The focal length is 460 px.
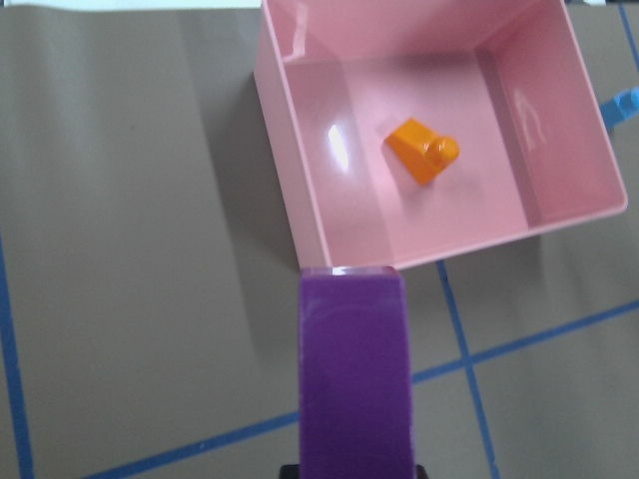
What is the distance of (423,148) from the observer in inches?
18.69

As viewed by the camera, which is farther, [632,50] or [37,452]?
[632,50]

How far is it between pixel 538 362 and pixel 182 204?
0.411 meters

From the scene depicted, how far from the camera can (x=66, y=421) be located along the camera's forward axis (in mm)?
365

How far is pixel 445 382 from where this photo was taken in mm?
471

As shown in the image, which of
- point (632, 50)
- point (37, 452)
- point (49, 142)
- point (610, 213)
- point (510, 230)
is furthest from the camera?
point (632, 50)

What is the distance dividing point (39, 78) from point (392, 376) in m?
0.425

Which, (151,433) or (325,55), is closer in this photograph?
(151,433)

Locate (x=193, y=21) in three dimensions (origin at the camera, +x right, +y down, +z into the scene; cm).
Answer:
(-12.5, -21.8, 45.7)

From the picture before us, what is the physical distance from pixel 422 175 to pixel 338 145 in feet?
0.310

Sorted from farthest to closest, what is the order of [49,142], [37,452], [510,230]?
[510,230] → [49,142] → [37,452]

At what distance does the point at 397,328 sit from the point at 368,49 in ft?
1.465

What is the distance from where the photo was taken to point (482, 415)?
1.564 feet

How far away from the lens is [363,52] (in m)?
0.507

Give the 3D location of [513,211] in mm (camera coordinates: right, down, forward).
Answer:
(223, -36, 535)

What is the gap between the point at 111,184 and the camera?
408 mm

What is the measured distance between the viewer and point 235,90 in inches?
17.98

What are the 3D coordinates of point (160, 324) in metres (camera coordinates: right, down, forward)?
(-0.137, 0.071, 0.399)

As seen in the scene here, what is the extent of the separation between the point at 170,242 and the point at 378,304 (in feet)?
1.056

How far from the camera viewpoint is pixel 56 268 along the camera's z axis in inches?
15.05

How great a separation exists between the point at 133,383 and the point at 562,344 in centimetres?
45.1

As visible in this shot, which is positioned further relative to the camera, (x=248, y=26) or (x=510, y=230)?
(x=510, y=230)

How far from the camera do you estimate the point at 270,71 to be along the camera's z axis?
394 millimetres
